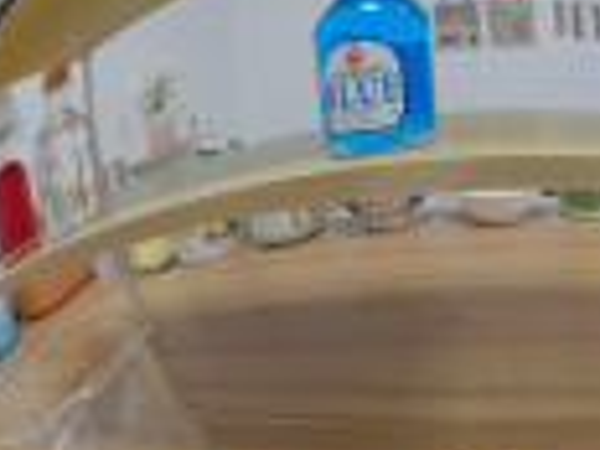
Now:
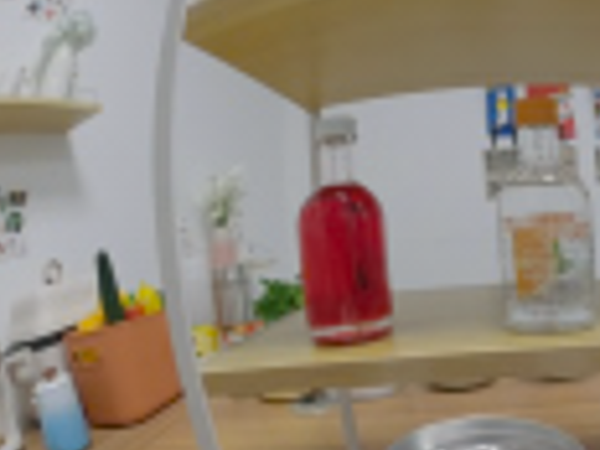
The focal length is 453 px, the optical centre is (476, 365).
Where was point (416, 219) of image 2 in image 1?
hidden
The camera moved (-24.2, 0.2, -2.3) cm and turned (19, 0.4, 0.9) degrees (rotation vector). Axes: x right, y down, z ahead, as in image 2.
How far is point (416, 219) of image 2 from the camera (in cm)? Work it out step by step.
Match in image 1: hidden, so can't triangulate
Depth ≈ 191.3 cm
